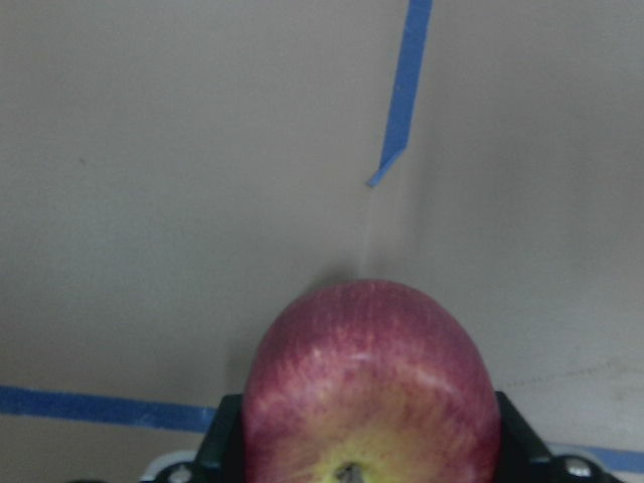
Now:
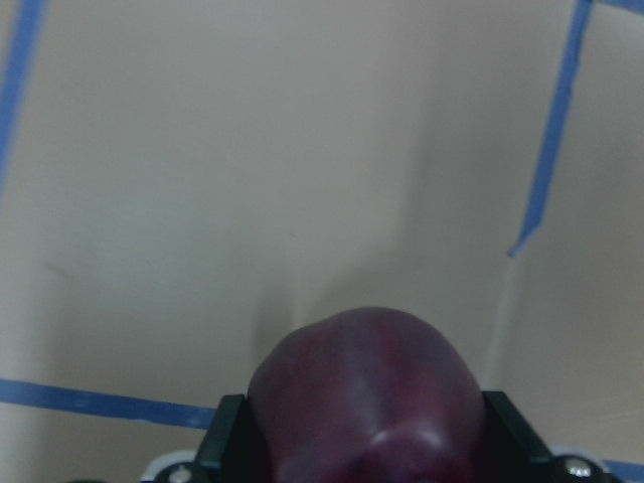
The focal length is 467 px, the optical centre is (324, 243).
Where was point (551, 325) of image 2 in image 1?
[430, 274]
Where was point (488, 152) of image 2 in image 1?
[335, 61]
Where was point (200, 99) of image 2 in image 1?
out of view
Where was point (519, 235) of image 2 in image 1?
[381, 164]
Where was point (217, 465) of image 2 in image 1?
on the gripper
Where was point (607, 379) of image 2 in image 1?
[507, 341]
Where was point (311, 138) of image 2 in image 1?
[103, 47]
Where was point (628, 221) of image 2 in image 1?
[521, 144]
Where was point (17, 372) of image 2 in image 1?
out of view
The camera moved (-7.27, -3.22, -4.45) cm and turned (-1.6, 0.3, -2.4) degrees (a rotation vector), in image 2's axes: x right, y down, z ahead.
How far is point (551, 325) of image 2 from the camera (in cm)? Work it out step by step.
In image 1: (430, 274)
Lens distortion: small
With the camera's turn undone = (430, 274) rotated by (1.6, -0.3, 2.4) degrees = (426, 265)
Shift in x = 426 - 551 = -125 px
Pixels from centre = 426 - 324 = 102 px
Depth = (focal length * move right - pixels from centre * move ahead) / shift = (467 * (-7.27) - 102 * (-4.45)) / (-125) = (-3395.09 - (-453.9)) / (-125) = -2941.19 / (-125) = 23.5 cm
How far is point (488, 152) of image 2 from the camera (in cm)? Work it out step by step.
In image 1: (335, 61)
Lens distortion: small
With the camera's turn undone = (335, 61) rotated by (1.6, -0.3, 2.4) degrees = (341, 46)
Shift in x = 341 - 488 = -147 px
Pixels from centre = 341 - 324 = 17 px
Depth = (focal length * move right - pixels from centre * move ahead) / shift = (467 * (-7.27) - 17 * (-4.45)) / (-147) = (-3395.09 - (-75.65)) / (-147) = -3319.44 / (-147) = 22.6 cm
